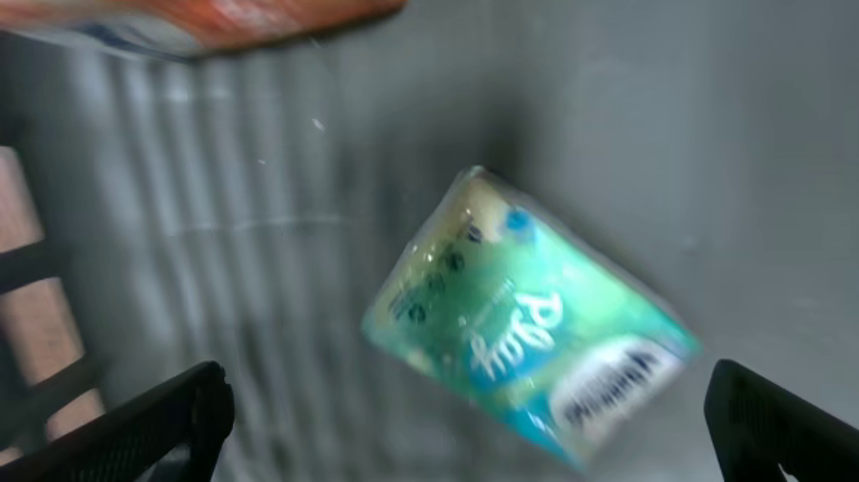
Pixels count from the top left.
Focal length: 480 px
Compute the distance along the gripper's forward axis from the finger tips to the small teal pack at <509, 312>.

0.031 m

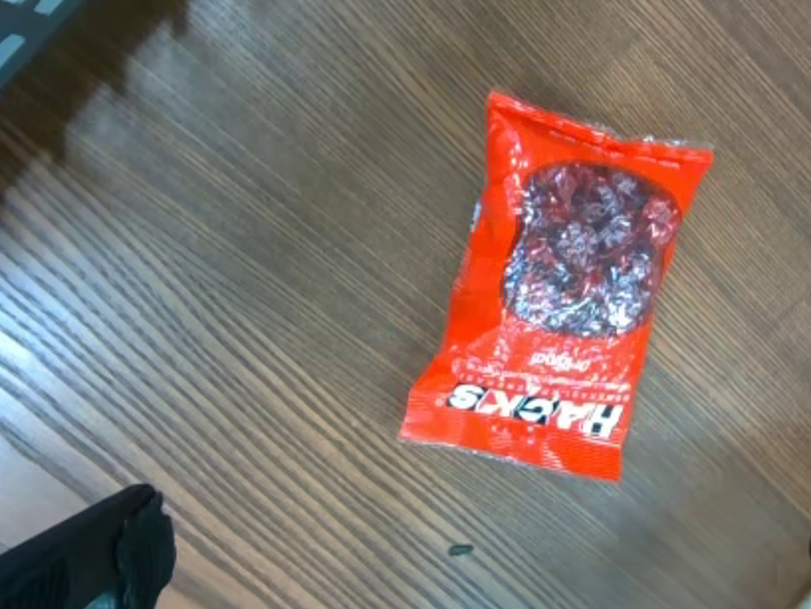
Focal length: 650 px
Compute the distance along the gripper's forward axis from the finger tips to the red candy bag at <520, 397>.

0.177 m

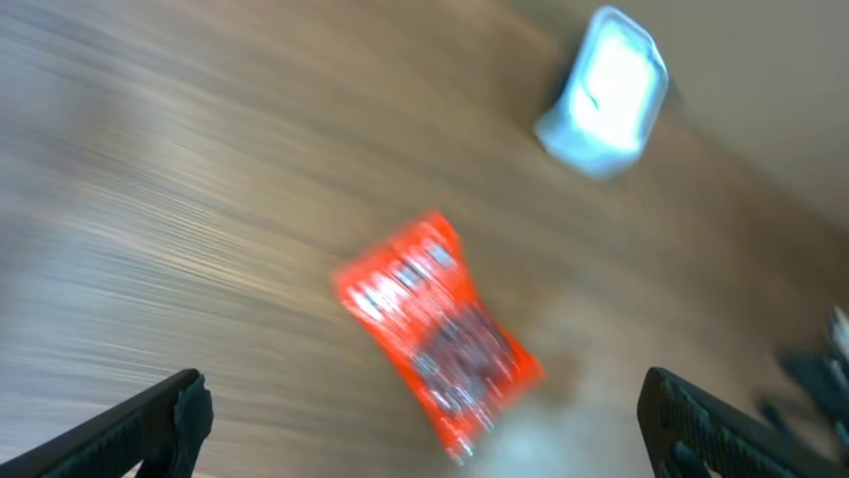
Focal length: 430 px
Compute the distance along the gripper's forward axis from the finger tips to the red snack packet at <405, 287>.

0.217 m

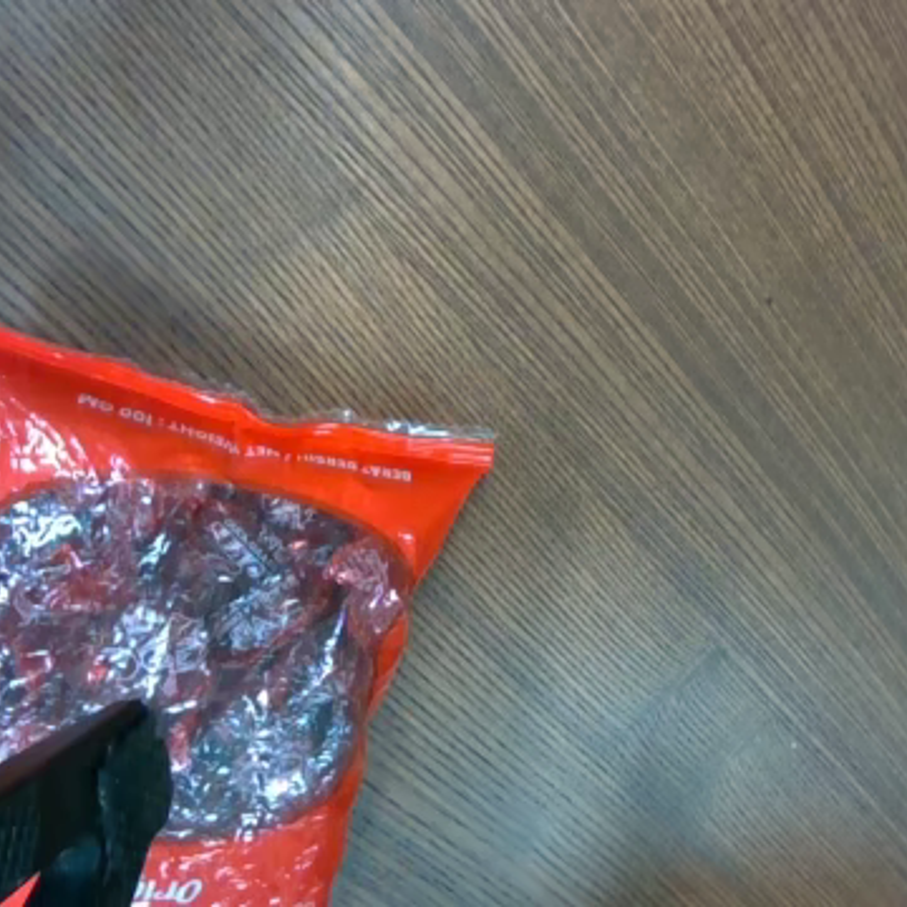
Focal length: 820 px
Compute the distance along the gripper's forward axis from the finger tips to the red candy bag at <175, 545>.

0.062 m

